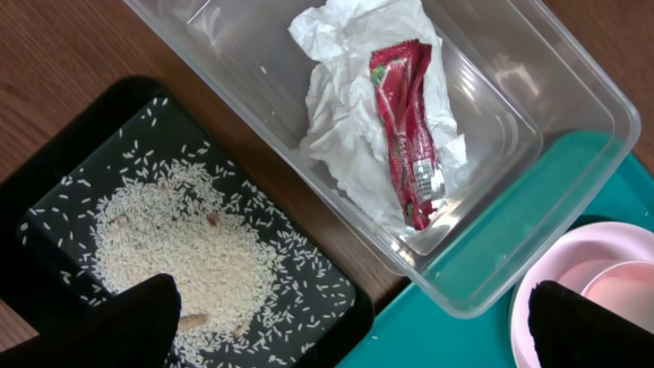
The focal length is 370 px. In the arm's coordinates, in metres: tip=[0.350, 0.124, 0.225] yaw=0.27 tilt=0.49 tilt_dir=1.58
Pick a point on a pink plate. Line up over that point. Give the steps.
Pink plate: pixel (618, 241)
Where the gripper would land: (320, 206)
Error right in the picture: about 0.281 m
Error up in the picture: about -0.034 m
Picture right, in the arm's axes = (cos(yaw), sin(yaw)) = (cos(0.27), sin(0.27)) = (0.964, 0.267)
Picture up, in the arm's axes = (-sin(yaw), cos(yaw)) = (-0.267, 0.964)
Move = error right * picture right + error up * picture up = 0.281 * (0.964, 0.267) + (-0.034) * (-0.267, 0.964) = (0.280, 0.042) m
Goal = tip + move = (0.350, 0.124) + (0.280, 0.042) = (0.630, 0.166) m
Distance to move = sqrt(0.280^2 + 0.042^2) = 0.283 m
Lined up before moving (within 0.02 m)? 0.283 >= 0.02, so no
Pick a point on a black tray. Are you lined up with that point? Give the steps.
Black tray: pixel (72, 171)
Where the gripper would land: (320, 206)
Error right in the picture: about -0.202 m
Error up in the picture: about 0.030 m
Picture right, in the arm's axes = (cos(yaw), sin(yaw)) = (cos(0.27), sin(0.27)) = (0.964, 0.267)
Picture up, in the arm's axes = (-sin(yaw), cos(yaw)) = (-0.267, 0.964)
Move = error right * picture right + error up * picture up = -0.202 * (0.964, 0.267) + 0.030 * (-0.267, 0.964) = (-0.203, -0.025) m
Goal = tip + move = (0.350, 0.124) + (-0.203, -0.025) = (0.147, 0.099) m
Distance to move = sqrt((-0.203)^2 + (-0.025)^2) = 0.205 m
Lined up (within 0.02 m)? 0.205 >= 0.02, so no
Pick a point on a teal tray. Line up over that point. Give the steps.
Teal tray: pixel (416, 337)
Where the gripper would land: (320, 206)
Error right in the picture: about 0.087 m
Error up in the picture: about -0.120 m
Picture right, in the arm's axes = (cos(yaw), sin(yaw)) = (cos(0.27), sin(0.27)) = (0.964, 0.267)
Picture up, in the arm's axes = (-sin(yaw), cos(yaw)) = (-0.267, 0.964)
Move = error right * picture right + error up * picture up = 0.087 * (0.964, 0.267) + (-0.120) * (-0.267, 0.964) = (0.116, -0.092) m
Goal = tip + move = (0.350, 0.124) + (0.116, -0.092) = (0.466, 0.032) m
Distance to move = sqrt(0.116^2 + (-0.092)^2) = 0.148 m
Lined up before moving (within 0.02 m)? 0.148 >= 0.02, so no
